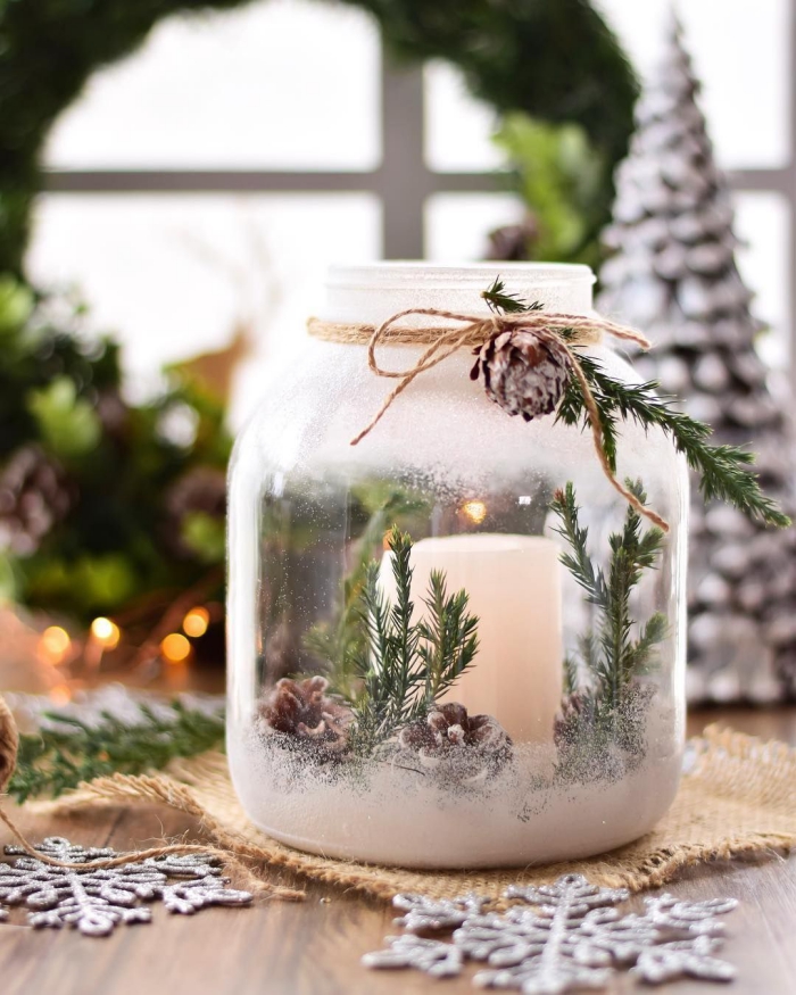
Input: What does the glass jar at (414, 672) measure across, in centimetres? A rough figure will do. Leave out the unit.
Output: 15
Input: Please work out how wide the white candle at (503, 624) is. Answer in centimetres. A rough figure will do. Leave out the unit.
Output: 5
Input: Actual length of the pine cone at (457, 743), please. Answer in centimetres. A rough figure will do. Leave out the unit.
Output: 4
